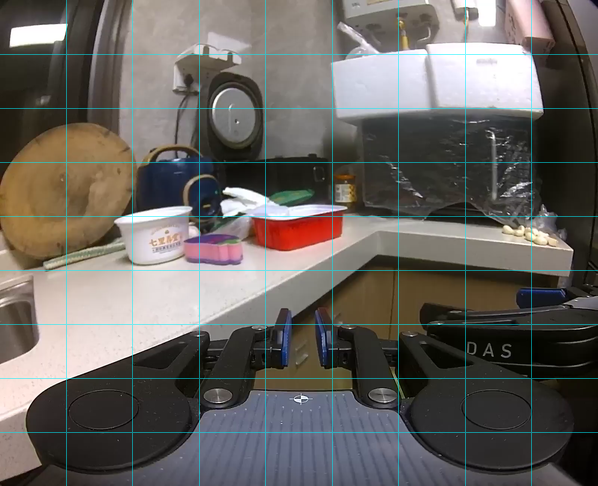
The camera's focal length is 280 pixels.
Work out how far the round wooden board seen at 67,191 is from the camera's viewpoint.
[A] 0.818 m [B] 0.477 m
[B]

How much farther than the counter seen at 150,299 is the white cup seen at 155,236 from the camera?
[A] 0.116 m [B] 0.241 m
[A]

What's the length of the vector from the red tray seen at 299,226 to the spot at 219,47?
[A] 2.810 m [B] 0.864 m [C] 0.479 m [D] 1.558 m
[B]

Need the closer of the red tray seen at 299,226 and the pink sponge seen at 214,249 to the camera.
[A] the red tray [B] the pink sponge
[B]

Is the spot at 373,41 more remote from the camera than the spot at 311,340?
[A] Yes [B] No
[A]

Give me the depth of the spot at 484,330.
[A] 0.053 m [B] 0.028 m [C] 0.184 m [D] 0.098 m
[D]

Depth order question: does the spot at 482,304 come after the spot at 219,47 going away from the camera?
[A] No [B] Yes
[A]

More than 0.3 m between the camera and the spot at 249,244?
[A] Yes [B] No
[A]

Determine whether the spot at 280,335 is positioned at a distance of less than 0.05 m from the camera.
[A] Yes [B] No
[B]

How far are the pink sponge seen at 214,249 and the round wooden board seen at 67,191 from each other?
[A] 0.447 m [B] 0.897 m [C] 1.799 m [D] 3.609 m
[A]

